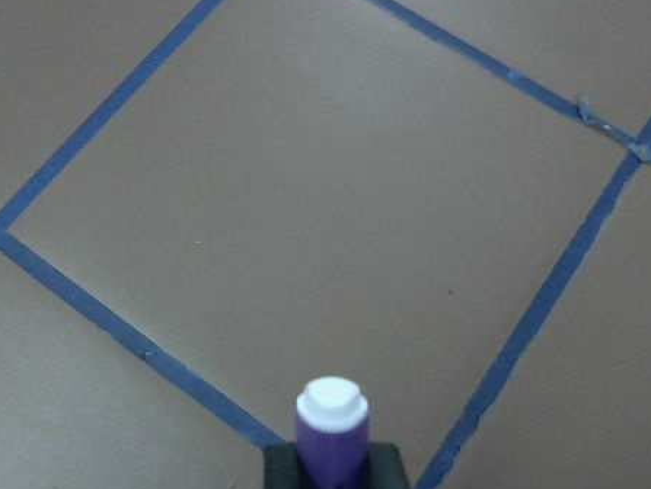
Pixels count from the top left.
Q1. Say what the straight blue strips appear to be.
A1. They appear to be strips of blue adhesive tape.

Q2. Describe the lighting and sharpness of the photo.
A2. The photo is dimly lit and a little soft, with a faint sheen on part of the surface.

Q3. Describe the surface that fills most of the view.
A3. It is a plain, flat, grayish-brown surface with a few small specks on it.

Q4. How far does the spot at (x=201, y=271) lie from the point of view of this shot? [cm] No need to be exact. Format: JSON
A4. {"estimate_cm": 34}

